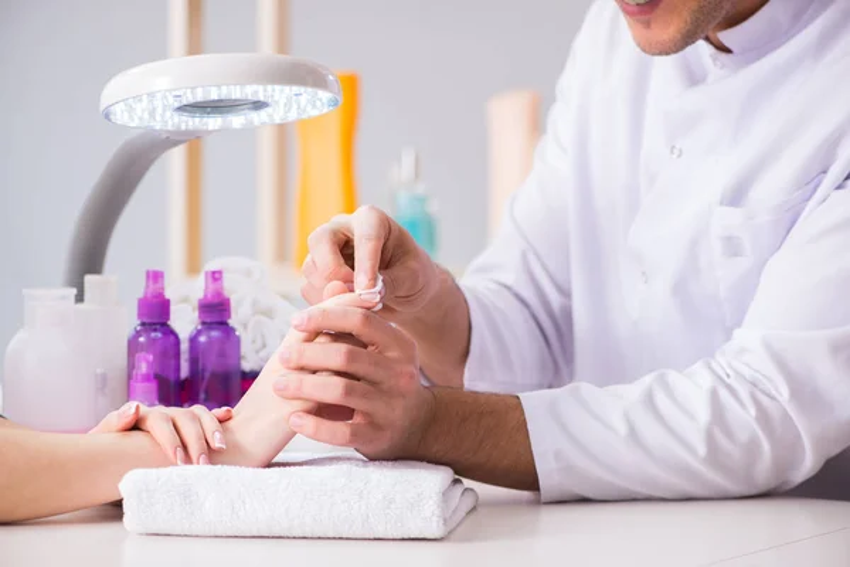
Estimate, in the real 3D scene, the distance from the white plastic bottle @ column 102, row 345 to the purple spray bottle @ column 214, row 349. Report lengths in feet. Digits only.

0.4

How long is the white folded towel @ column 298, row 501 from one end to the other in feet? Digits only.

0.9

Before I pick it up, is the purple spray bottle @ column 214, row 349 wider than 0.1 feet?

Yes.

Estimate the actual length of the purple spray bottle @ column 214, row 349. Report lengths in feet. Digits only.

0.5

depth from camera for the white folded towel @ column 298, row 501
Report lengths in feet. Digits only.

4.1

